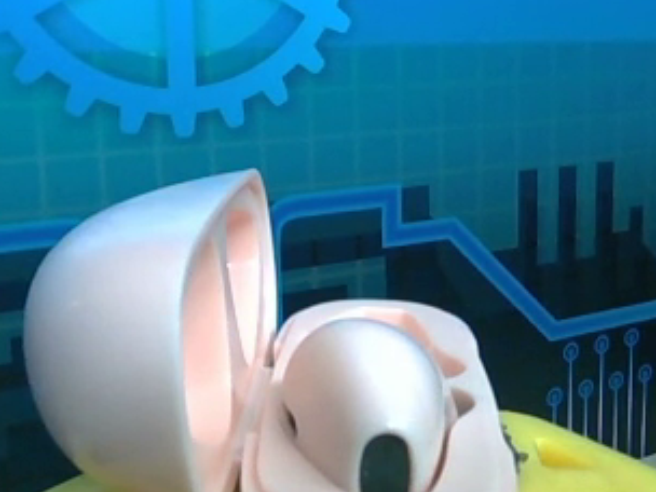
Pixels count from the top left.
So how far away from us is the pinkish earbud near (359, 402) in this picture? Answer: Roughly 2.3 inches
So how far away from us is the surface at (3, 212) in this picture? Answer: Roughly 21.1 inches
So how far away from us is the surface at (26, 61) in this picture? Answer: Roughly 20.6 inches
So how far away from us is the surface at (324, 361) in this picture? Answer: Roughly 2.5 inches
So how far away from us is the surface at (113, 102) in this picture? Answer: Roughly 21.7 inches
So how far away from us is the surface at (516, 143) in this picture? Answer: Roughly 27.3 inches
